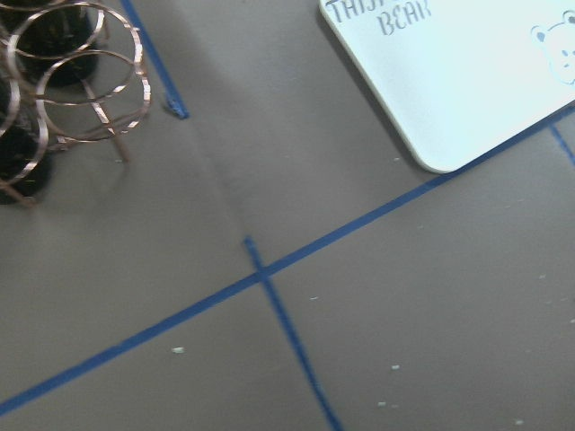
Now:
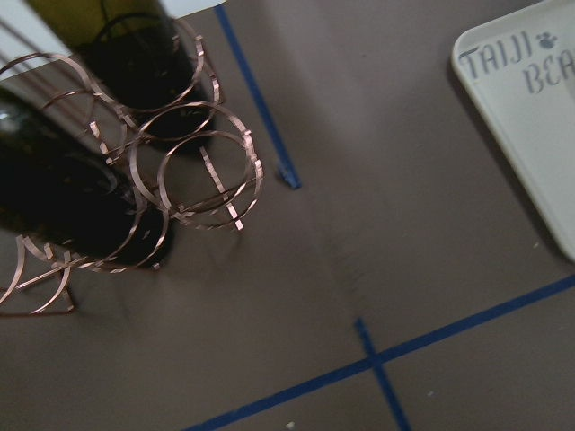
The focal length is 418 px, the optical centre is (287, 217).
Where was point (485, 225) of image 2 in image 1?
[351, 146]
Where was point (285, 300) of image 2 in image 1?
[173, 225]
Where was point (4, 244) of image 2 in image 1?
out of view
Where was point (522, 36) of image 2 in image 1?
out of view
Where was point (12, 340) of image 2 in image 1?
out of view
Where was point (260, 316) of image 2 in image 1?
[147, 243]
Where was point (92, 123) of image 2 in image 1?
out of view
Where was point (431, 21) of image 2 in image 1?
out of view
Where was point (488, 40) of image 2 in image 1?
out of view
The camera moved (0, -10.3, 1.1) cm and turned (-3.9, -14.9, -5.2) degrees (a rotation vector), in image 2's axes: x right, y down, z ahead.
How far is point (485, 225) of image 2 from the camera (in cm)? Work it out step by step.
Same point in image 1: (351, 146)
Lens distortion: small
With the camera's turn undone = (351, 146) rotated by (3.9, 14.9, 5.2) degrees = (480, 121)
Parallax in y = 121 - 225 = -104 px
Pixels from centre = 121 - 217 = -96 px
Depth = (focal length · move down - pixels from centre · move ahead) / parallax = (418 · (-10.3) - (-96) · 1.1) / (-104) = (-4305.4 - (-105.6)) / (-104) = -4199.8 / (-104) = 40.4 cm
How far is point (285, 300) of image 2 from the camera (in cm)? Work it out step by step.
Same point in image 1: (173, 225)
Lens distortion: small
With the camera's turn undone = (173, 225) rotated by (3.9, 14.9, 5.2) degrees = (285, 191)
Parallax in y = 191 - 300 = -109 px
Pixels from centre = 191 - 217 = -26 px
Depth = (focal length · move down - pixels from centre · move ahead) / parallax = (418 · (-10.3) - (-26) · 1.1) / (-109) = (-4305.4 - (-28.6)) / (-109) = -4276.8 / (-109) = 39.2 cm
